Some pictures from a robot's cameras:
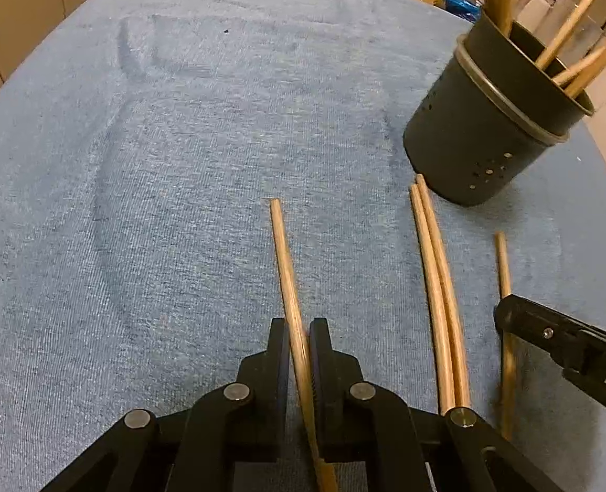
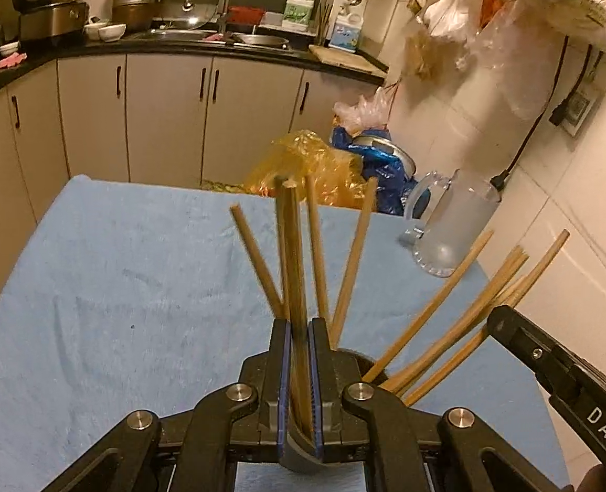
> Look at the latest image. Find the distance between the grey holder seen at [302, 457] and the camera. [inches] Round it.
8 in.
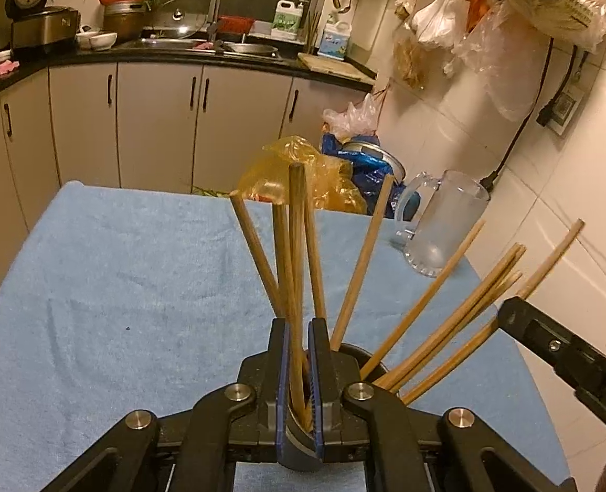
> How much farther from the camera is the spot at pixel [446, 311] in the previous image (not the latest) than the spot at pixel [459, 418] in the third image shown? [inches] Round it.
14 in.
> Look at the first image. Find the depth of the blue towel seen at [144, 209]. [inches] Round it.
6 in.
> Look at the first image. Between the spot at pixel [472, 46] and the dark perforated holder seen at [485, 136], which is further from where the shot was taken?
The dark perforated holder seen at [485, 136].
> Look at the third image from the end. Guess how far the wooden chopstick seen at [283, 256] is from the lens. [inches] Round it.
6 in.
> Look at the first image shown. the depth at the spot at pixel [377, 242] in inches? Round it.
6 in.
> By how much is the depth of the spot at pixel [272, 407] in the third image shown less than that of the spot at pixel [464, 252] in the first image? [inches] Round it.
4 in.
